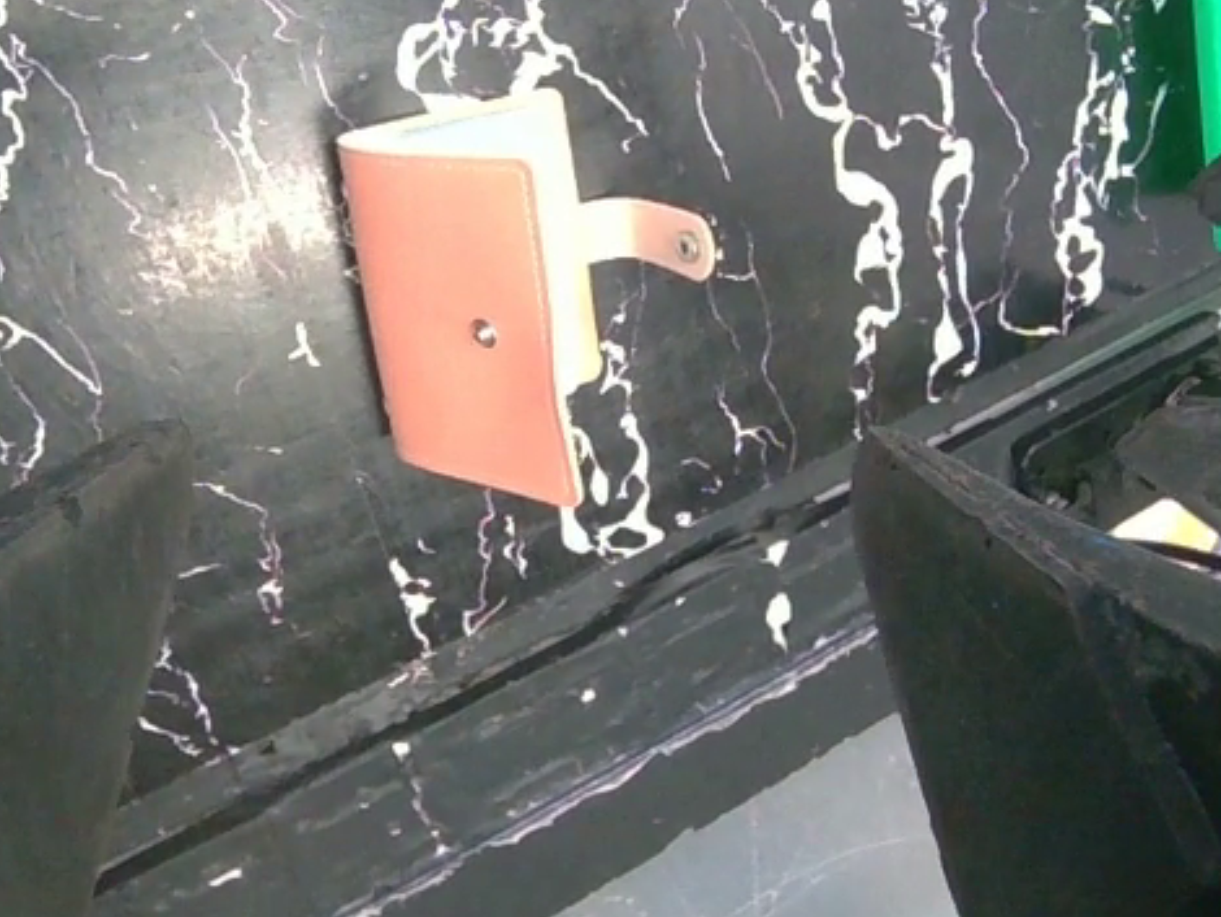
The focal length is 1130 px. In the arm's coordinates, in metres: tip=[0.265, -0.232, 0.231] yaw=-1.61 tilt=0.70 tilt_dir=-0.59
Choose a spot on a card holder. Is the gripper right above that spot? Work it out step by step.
Card holder: at (481, 240)
Spot straight below the gripper: (234, 184)
Offset right in the image ≈ 0.054 m
Offset up in the image ≈ -0.009 m
Image right, in the arm's axes = (cos(yaw), sin(yaw)) = (cos(-1.61), sin(-1.61)) = (-0.039, -0.999)
Image up, in the arm's axes = (-sin(yaw), cos(yaw)) = (0.999, -0.039)
Move = offset right * image right + offset up * image up = 0.054 * (-0.039, -0.999) + (-0.009) * (0.999, -0.039) = (-0.011, -0.054) m
Goal = tip + move = (0.265, -0.232) + (-0.011, -0.054) = (0.254, -0.286) m
Length of the move = sqrt((-0.011)^2 + (-0.054)^2) = 0.055 m
Lined up (within 0.02 m)? 0.055 >= 0.02, so no
